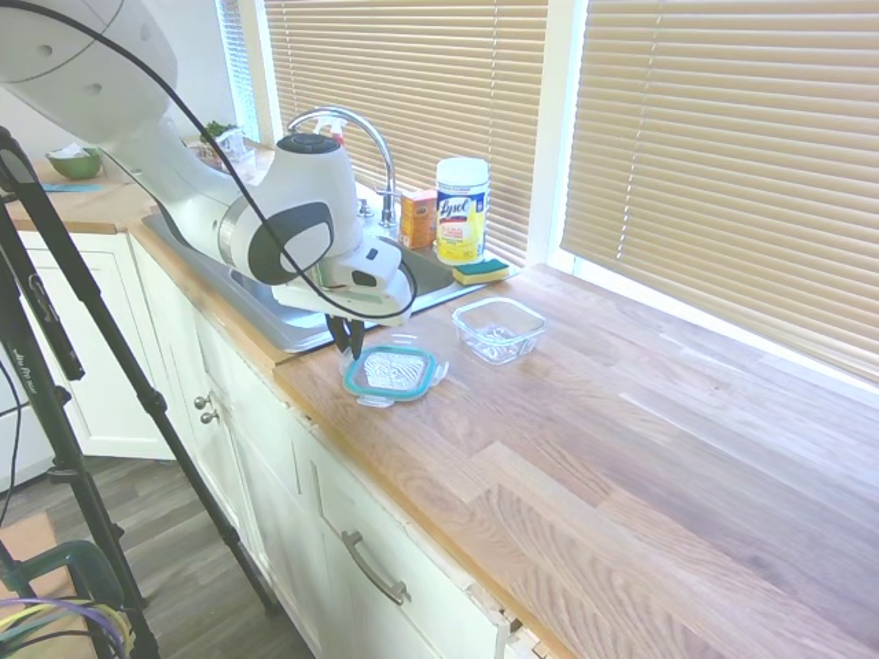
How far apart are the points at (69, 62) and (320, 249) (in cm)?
28.2
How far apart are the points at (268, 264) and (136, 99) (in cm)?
20.3
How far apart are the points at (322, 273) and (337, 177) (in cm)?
12.8
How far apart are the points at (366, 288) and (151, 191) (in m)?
0.26
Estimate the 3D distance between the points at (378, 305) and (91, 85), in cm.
41.0
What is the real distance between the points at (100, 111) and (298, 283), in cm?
37.7
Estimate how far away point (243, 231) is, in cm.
55.0
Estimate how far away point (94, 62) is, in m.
0.35
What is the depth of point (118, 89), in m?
0.37
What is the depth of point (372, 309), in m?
0.73
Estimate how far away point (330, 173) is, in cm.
59.0
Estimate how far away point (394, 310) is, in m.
0.71
